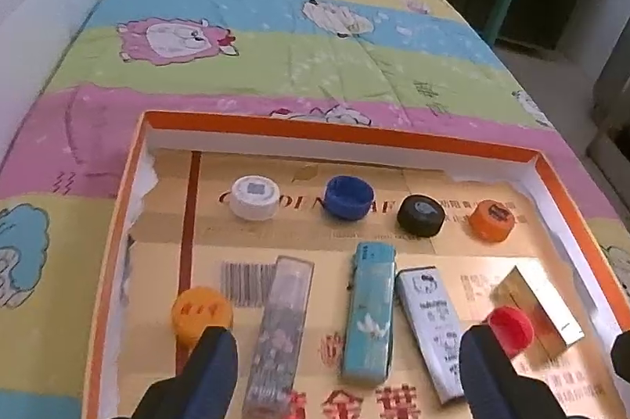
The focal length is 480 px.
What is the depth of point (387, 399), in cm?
22.1
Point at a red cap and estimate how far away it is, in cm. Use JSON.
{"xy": [515, 333], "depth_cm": 25.6}
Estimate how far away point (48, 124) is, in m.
0.299
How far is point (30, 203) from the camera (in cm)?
24.7
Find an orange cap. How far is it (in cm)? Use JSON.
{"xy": [198, 308], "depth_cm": 21.5}
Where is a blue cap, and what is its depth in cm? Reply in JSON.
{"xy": [350, 198], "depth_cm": 30.6}
